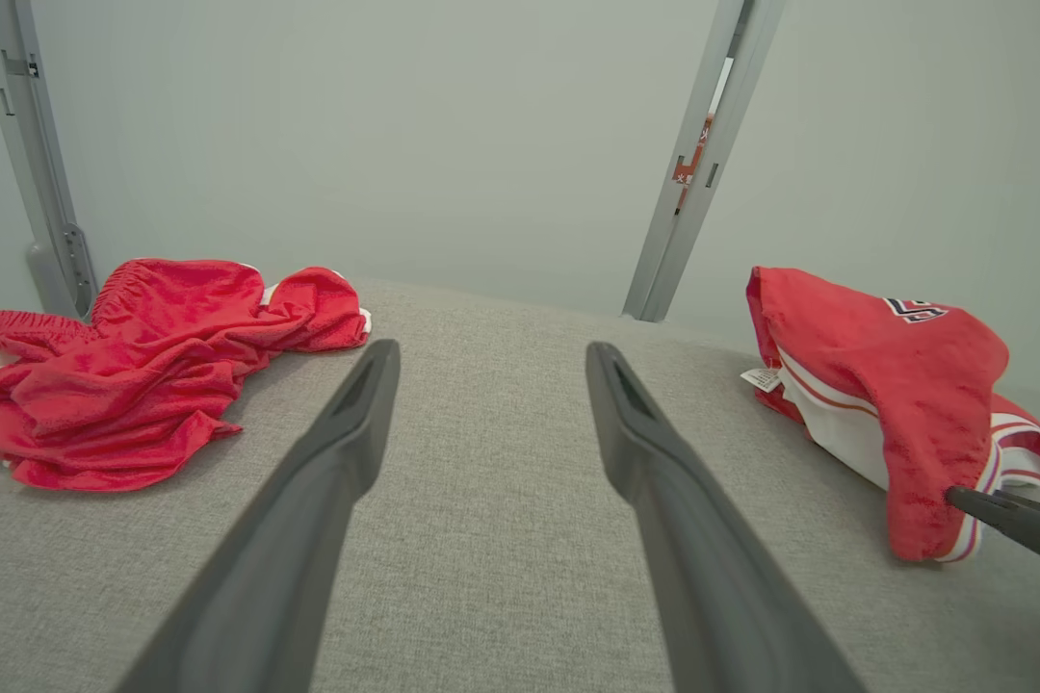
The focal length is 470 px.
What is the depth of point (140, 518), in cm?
22.0
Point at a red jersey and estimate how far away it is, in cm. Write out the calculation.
Location: (882, 384)
Edges: (822, 447), (971, 316)
Size in the image = sqrt((971 - 822)^2 + (447 - 316)^2) = 198 px
Actual size: about 11.1 cm
Depth = focal length * actual size / size in the image = 470 * 11.1 / 198 = 26.3 cm
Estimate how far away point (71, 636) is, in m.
0.175
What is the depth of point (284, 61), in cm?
66.6
